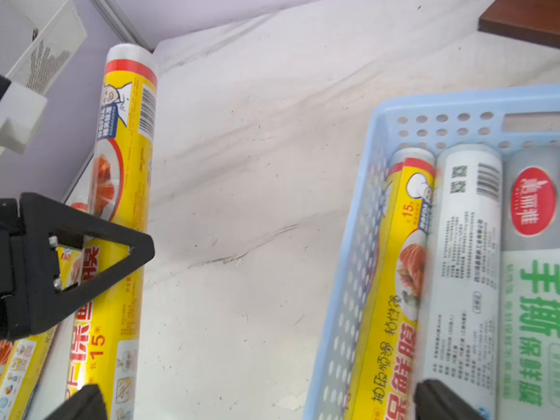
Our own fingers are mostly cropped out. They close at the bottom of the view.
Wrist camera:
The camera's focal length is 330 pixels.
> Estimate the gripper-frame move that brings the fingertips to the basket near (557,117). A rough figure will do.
219 mm to the right, 41 mm up, 183 mm forward
